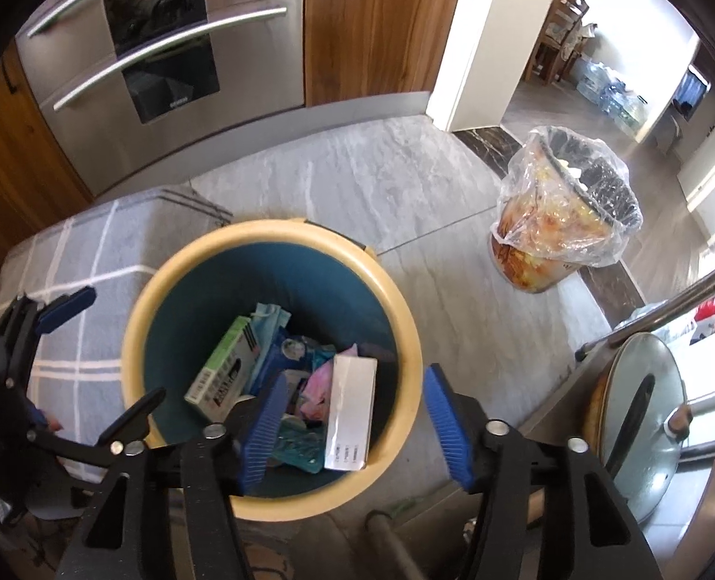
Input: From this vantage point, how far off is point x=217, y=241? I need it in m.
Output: 0.25 metres
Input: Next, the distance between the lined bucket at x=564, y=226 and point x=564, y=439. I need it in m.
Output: 0.34 metres
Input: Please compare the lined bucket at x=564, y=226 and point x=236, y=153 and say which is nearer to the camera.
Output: The lined bucket at x=564, y=226
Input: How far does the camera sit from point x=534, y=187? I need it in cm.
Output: 40 centimetres
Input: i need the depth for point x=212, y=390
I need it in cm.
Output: 27 centimetres
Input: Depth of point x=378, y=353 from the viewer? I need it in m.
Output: 0.27 metres
